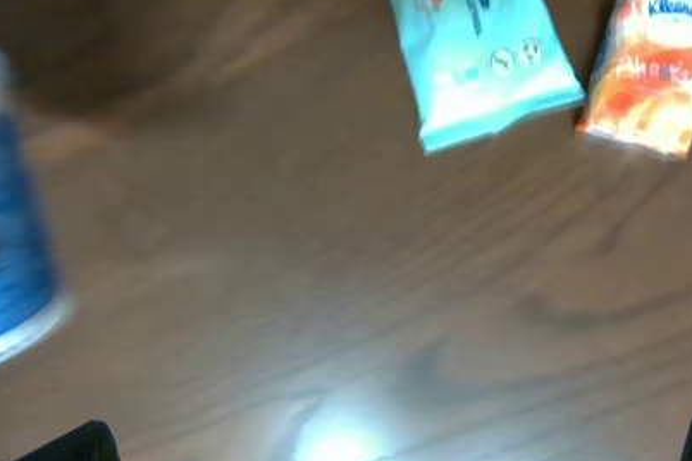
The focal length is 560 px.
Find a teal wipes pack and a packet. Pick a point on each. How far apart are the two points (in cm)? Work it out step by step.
Teal wipes pack: at (489, 69), depth ≈ 27.4 cm
Packet: at (668, 33), depth ≈ 26.7 cm
Offset in the image plane ≈ 8.6 cm
Depth offset = 27.4 − 26.7 = 0.7 cm
Total distance = √(offset in the image plane² + depth offset²) = √(8.6² + 0.7²) = 8.6 cm
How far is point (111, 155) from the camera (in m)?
0.305
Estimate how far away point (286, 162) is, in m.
0.304
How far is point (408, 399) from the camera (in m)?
0.318
